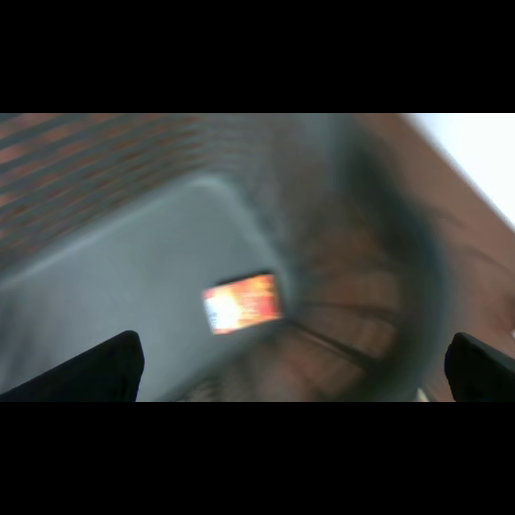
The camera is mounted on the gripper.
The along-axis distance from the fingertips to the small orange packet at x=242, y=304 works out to 0.239 metres.
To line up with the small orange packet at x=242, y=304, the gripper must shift left.
